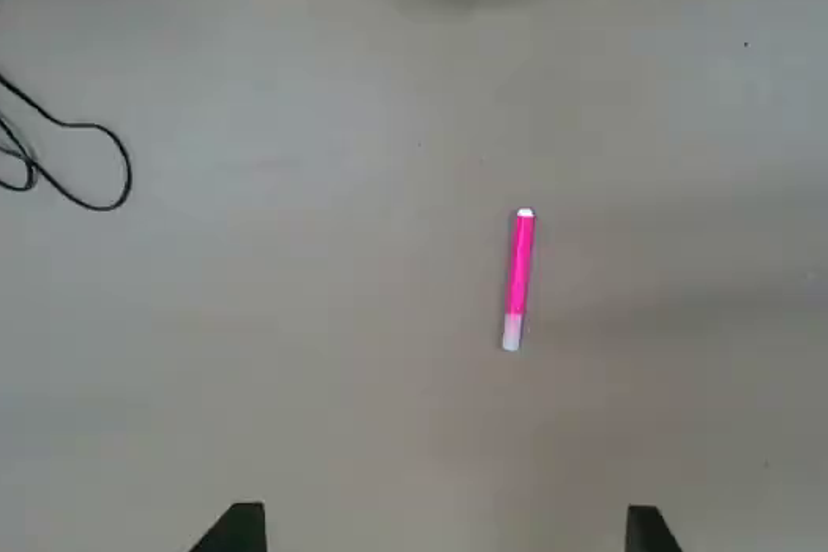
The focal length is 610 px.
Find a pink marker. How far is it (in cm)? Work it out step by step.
Pixel: (522, 237)
Edges: (510, 351), (526, 208)
Size in pixels = sqrt((526 - 510)**2 + (351 - 208)**2) = 144 px
True size ~ 13.2 cm
Depth = focal length * true size / size in pixels = 610 * 13.2 / 144 = 55.9 cm
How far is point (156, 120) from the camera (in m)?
0.539
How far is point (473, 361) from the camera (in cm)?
59.1
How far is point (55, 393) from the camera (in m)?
0.595
